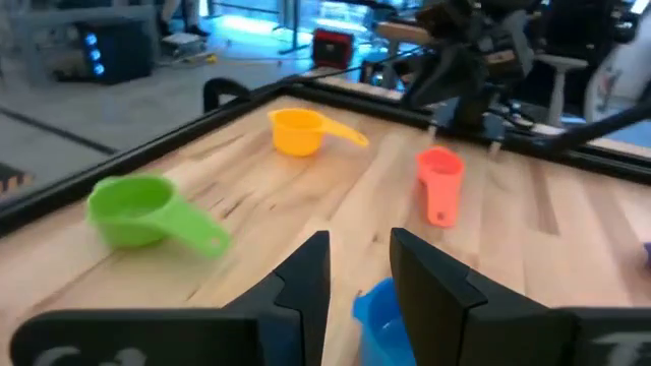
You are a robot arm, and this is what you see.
Out of the handle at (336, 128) and the blue cup at (376, 310), the one positioned closer to the gripper's fingertips is the blue cup.
Relative to the gripper, the green cup at (148, 220) is on the left.
compared to the yellow cup at (299, 125), the green cup at (148, 220) is more to the left in this shot.
The yellow cup at (299, 125) is the target; the vertical direction the blue cup at (376, 310) needs to travel in the image is up.
Relative to the yellow cup at (299, 125), the blue cup at (376, 310) in camera depth is closer.
the depth move for the green cup at (148, 220) to reach the handle, relative to the camera, is farther
